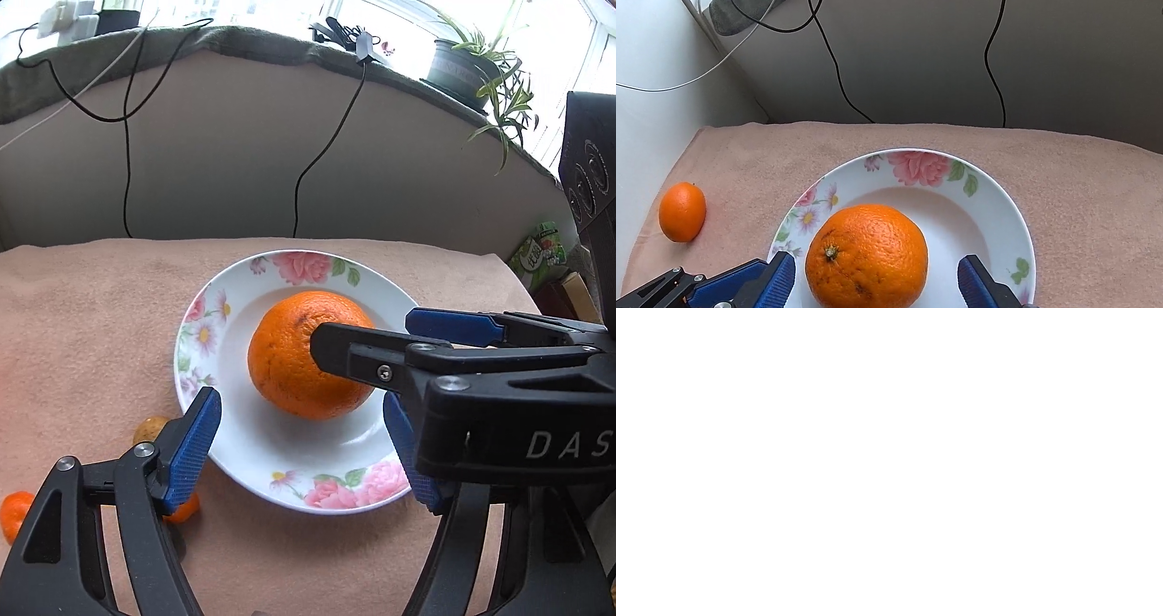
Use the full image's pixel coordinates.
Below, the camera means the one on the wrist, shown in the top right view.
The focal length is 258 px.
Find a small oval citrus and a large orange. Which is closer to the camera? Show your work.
Small oval citrus: pixel (682, 211), depth ≈ 24.1 cm
Large orange: pixel (866, 263), depth ≈ 12.3 cm
Compare the depths: 12.3 < 24.1
Answer: large orange
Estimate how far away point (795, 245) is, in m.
0.187
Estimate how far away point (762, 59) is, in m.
0.403
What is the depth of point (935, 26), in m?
0.266
